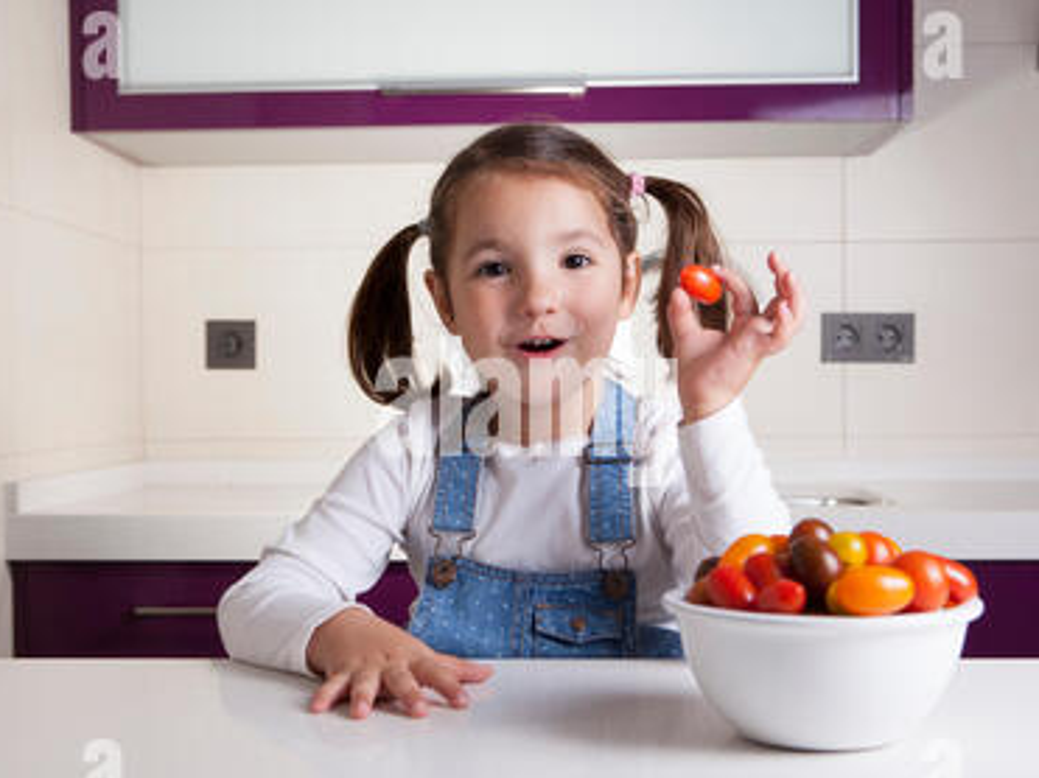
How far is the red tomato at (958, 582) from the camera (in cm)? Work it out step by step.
Edges: (947, 558), (954, 605)
Actual size ≈ 2.6 cm
Size in pixels = √((954 - 947)² + (605 - 558)²) = 48 px
Focal length ≈ 1200 px
Depth = focal length × actual size / size in pixels = 1200 × 2.6 / 48 = 65.0 cm
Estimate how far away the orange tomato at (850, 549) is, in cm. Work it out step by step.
Edges: (829, 546), (866, 546)
Actual size ≈ 2.0 cm
Size in pixels = 866 - 829 = 37 px
Depth = focal length × actual size / size in pixels = 1200 × 2.0 / 37 = 64.9 cm
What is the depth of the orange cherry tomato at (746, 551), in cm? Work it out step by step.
Edges: (720, 561), (770, 536)
Actual size ≈ 3.4 cm
Size in pixels = √((770 - 720)² + (561 - 536)²) = 56 px
Depth = focal length × actual size / size in pixels = 1200 × 3.4 / 56 = 72.9 cm
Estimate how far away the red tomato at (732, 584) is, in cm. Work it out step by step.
Edges: (705, 589), (755, 589)
Actual size ≈ 2.7 cm
Size in pixels = 755 - 705 = 50 px
Depth = focal length × actual size / size in pixels = 1200 × 2.7 / 50 = 64.8 cm
